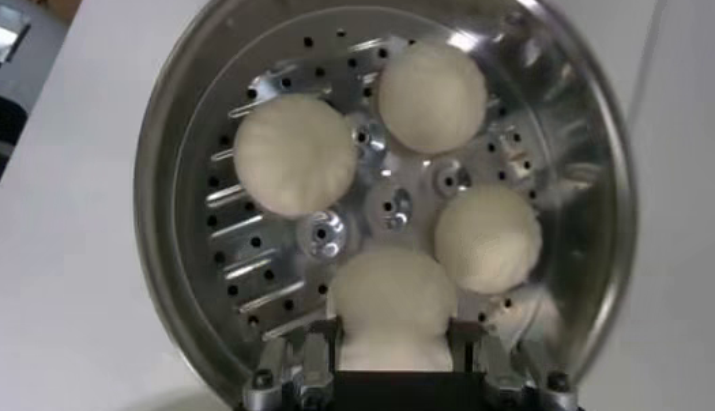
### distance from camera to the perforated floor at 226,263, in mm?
291 mm

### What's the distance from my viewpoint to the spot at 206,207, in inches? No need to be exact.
11 in

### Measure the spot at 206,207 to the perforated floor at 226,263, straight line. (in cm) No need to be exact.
4 cm

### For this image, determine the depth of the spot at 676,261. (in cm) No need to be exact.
46 cm

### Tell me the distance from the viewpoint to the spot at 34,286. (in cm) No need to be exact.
38 cm

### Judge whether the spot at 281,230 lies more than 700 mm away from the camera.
no

